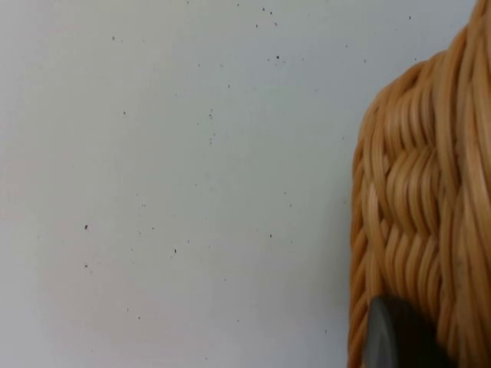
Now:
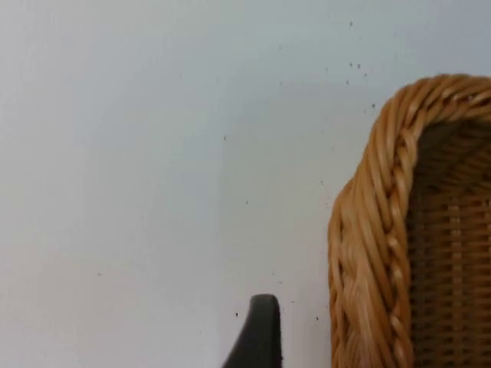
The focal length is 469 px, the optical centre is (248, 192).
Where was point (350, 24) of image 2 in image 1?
out of view
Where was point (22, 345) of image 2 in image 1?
out of view
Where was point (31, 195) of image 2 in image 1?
out of view
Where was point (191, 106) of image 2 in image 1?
out of view
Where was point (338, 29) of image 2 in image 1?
out of view
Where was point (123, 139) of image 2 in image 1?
out of view
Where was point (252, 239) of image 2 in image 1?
[113, 150]
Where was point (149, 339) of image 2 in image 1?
out of view
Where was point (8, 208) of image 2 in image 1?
out of view
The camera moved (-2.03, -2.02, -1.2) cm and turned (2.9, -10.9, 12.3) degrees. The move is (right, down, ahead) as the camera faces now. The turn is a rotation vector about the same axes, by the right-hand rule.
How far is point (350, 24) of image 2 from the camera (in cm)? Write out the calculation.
In image 1: out of view, so can't triangulate
Estimated depth ≈ 24.2 cm
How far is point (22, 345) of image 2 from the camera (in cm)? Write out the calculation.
In image 1: out of view, so can't triangulate
Estimated depth ≈ 17.2 cm
